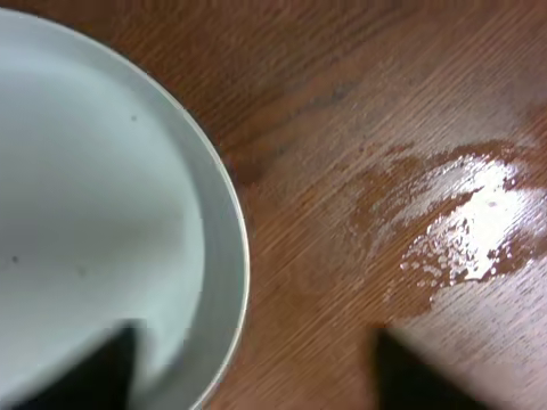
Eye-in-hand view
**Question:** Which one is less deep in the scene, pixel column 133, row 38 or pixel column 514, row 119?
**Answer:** pixel column 133, row 38

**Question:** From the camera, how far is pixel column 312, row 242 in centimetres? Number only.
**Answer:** 17.2

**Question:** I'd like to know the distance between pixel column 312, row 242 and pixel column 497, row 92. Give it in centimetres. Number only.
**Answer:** 10.7

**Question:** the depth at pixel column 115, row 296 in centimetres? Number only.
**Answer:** 15.9

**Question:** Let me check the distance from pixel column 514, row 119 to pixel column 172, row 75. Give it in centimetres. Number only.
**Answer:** 15.4

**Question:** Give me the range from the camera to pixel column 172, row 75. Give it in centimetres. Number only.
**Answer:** 15.1

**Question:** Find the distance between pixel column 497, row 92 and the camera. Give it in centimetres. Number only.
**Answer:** 17.0

